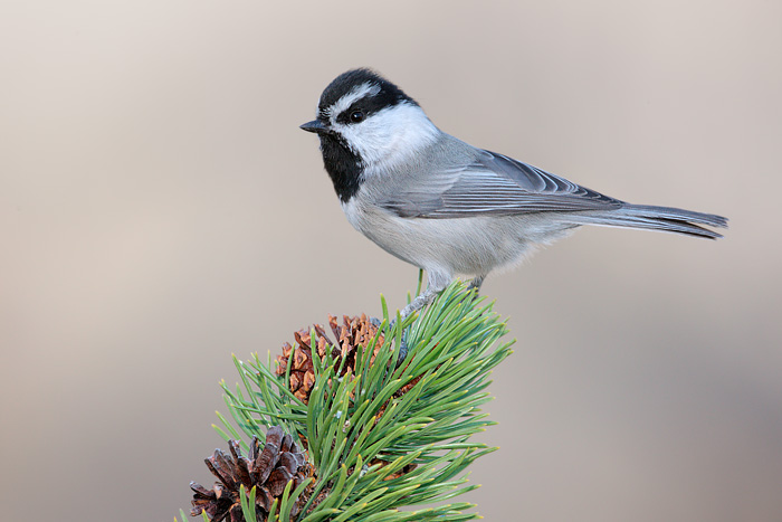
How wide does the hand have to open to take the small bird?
Best guess: 51 millimetres.
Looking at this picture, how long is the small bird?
About 120 millimetres, I think.
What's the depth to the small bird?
It's roughly 252 millimetres from the lens.
